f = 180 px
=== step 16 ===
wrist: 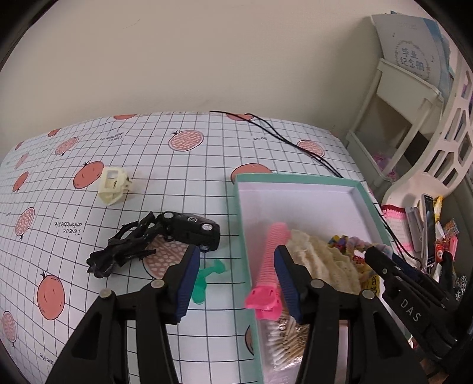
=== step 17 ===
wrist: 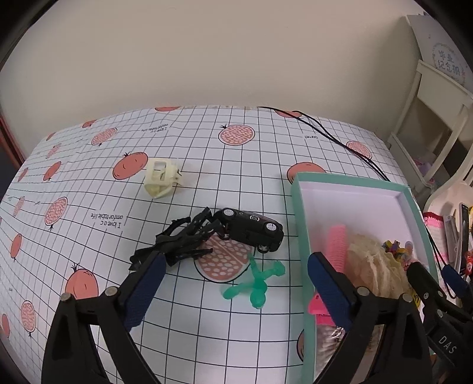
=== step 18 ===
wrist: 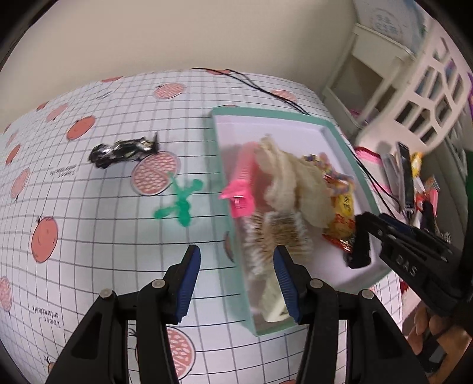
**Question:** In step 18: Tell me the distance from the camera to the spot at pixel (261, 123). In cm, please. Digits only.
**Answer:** 27.7

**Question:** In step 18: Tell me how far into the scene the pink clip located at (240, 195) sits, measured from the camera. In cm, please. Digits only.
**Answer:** 17.0

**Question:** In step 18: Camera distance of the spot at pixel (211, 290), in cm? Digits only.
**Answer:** 16.2

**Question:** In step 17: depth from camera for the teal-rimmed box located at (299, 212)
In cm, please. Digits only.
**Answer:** 19.2

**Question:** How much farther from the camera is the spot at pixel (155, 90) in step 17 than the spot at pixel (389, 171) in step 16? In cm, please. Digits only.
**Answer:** 6.2

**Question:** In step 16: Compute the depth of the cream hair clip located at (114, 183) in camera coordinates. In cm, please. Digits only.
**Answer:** 20.5

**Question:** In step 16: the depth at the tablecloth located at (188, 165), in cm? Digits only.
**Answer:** 27.1

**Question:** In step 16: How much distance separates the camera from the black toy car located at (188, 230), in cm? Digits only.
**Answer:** 18.0

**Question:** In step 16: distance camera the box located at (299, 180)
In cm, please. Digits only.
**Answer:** 25.2

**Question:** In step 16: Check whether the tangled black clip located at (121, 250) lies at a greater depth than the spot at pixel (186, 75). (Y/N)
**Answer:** N.

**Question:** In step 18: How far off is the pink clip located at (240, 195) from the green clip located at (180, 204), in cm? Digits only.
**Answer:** 7.1

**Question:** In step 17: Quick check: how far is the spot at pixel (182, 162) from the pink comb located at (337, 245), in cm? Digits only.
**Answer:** 23.3

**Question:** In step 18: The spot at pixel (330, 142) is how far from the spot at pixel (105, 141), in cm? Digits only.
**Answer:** 38.8

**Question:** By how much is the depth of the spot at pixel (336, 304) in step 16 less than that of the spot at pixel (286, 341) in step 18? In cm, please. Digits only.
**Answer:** 8.6

